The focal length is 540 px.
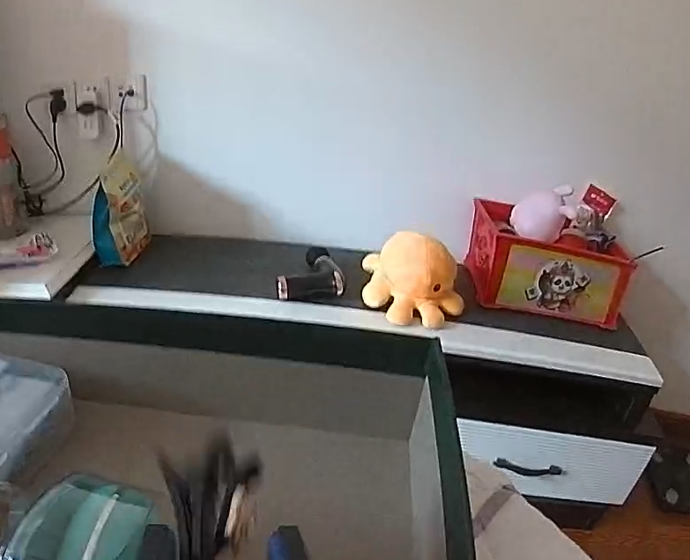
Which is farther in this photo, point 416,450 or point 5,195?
point 5,195

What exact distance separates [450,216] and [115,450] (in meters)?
1.09

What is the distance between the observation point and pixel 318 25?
41.50 inches

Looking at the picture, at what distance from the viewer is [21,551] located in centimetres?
11.2

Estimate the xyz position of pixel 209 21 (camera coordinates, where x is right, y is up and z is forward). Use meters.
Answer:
(-0.249, 0.565, 1.046)

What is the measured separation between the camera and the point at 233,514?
4.36 inches

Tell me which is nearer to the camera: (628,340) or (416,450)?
(416,450)

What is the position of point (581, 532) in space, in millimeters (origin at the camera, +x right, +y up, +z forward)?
(584, -535, 1090)

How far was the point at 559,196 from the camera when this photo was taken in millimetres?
1073

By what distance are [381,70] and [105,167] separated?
0.61m

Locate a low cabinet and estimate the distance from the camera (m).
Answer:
(537, 350), 0.963 m

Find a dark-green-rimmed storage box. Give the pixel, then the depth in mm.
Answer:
(439, 439), 185 mm

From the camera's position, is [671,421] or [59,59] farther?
[671,421]

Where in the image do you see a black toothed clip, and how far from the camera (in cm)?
(210, 536), 10.4 cm

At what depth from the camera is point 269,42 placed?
3.508ft

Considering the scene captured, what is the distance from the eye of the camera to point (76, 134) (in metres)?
1.12

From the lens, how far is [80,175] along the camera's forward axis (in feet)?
3.80

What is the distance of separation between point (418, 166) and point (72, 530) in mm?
1129

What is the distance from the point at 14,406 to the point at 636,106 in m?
1.32

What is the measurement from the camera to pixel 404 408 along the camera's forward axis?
0.764 feet
